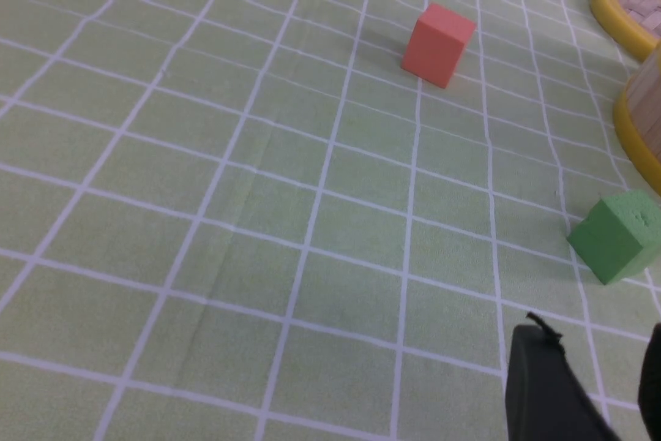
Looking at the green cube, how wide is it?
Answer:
0.049 metres or so.
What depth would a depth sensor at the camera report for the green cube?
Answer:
It's roughly 0.283 metres from the lens.
